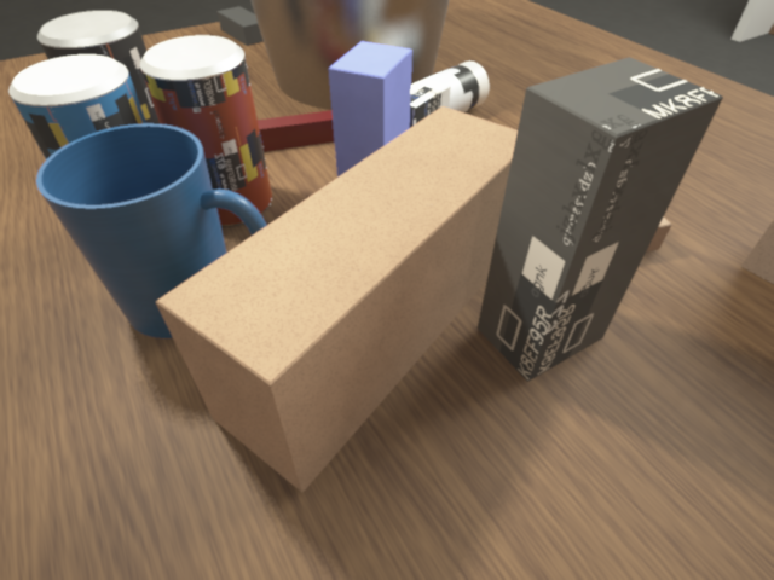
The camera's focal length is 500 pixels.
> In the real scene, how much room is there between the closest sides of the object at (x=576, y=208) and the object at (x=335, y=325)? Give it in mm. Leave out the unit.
16
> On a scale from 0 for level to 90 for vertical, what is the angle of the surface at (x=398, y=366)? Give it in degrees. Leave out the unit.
90
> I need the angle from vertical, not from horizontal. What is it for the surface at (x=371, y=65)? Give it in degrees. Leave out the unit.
90
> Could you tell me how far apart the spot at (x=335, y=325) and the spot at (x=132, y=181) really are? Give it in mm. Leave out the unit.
196
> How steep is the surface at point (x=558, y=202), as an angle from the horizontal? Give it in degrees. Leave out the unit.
90
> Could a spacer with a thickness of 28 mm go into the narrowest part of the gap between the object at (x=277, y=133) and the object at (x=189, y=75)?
yes
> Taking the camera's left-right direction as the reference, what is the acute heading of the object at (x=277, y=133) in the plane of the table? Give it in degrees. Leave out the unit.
16
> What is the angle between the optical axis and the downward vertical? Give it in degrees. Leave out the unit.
44
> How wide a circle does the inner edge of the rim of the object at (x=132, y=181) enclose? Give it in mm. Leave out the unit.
77
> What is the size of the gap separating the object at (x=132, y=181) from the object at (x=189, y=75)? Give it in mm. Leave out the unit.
32
